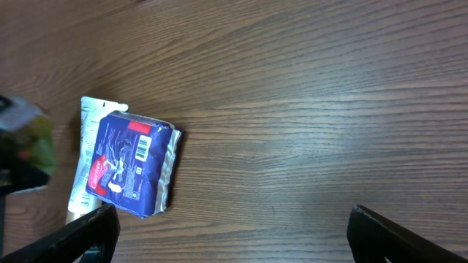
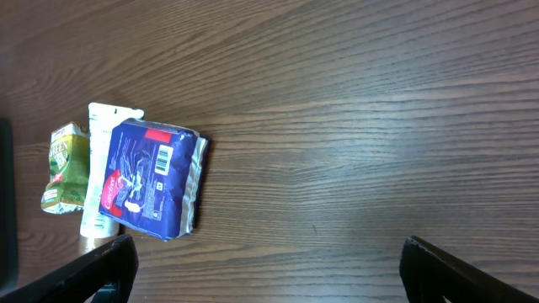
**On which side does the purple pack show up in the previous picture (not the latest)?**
Left

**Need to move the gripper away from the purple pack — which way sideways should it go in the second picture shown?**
Right

